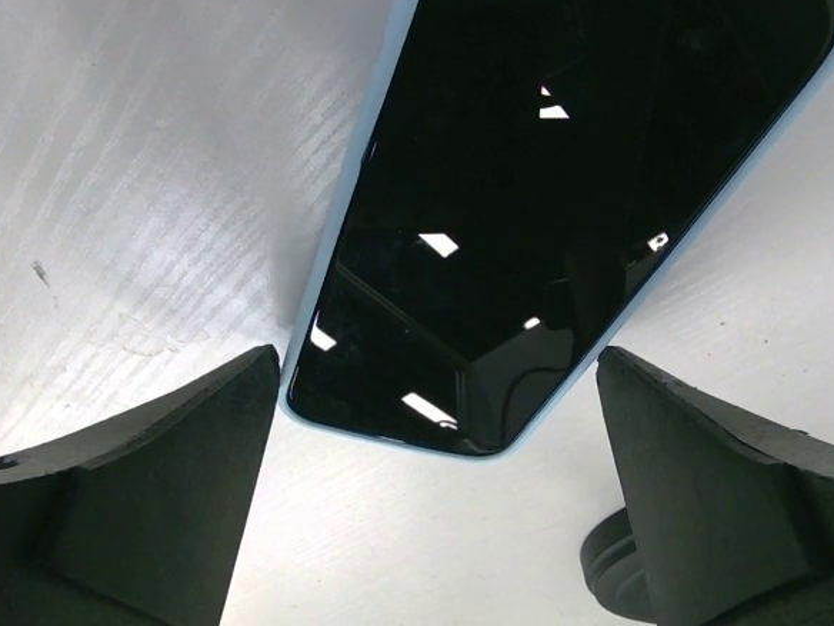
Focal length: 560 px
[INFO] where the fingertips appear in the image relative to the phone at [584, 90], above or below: below
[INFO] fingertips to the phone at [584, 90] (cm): 8
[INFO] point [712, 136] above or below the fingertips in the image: above
